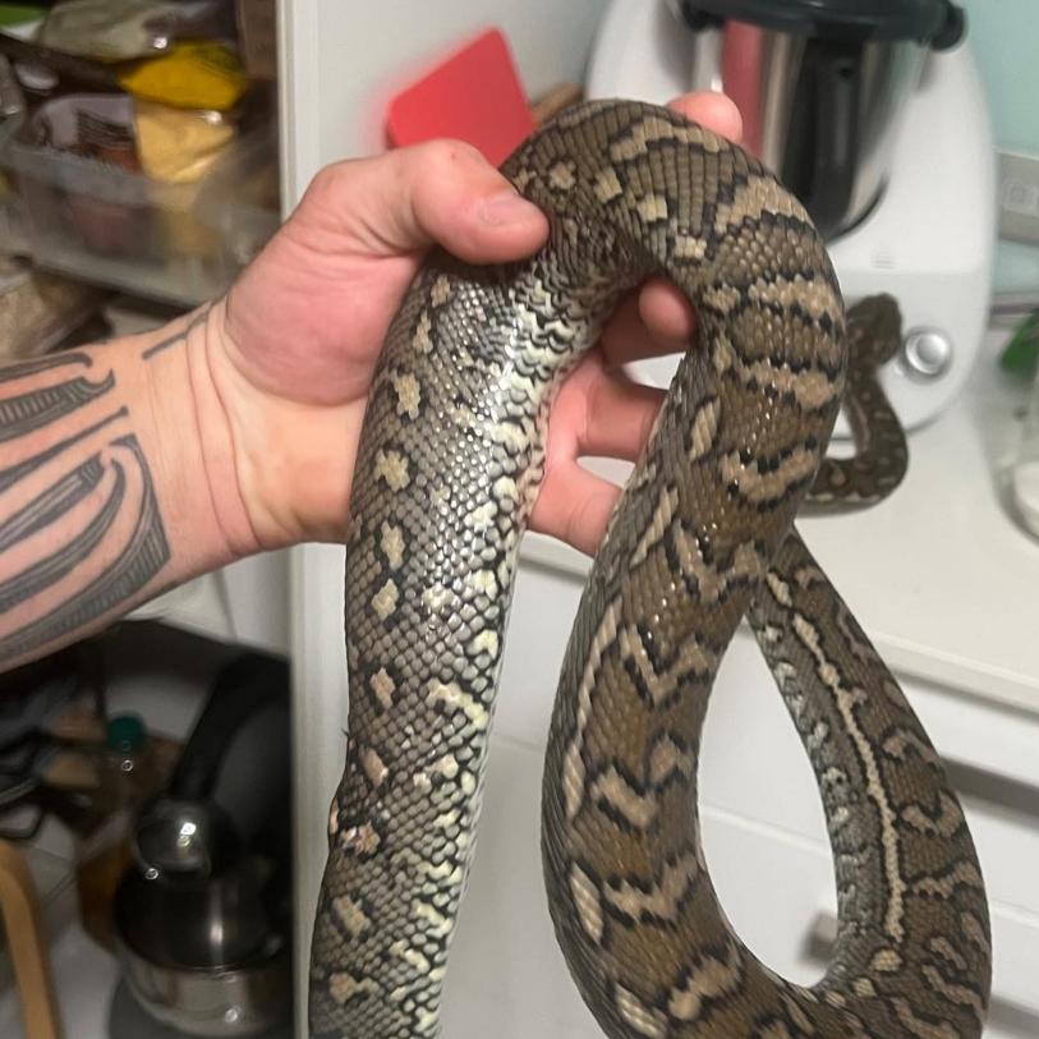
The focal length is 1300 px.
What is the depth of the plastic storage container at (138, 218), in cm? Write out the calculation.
Edges: (10, 221), (279, 211)
Real span ≈ 27.2 cm
Apparent span = √((279 - 10)² + (221 - 211)²) = 269 px
Depth = focal length × real span / apparent span = 1300 × 27.2 / 269 = 131.4 cm
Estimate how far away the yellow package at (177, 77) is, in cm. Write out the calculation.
Edges: (120, 77), (250, 82)
Real span ≈ 12.6 cm
Apparent span = √((250 - 120)² + (82 - 77)²) = 130 px
Depth = focal length × real span / apparent span = 1300 × 12.6 / 130 = 126.0 cm
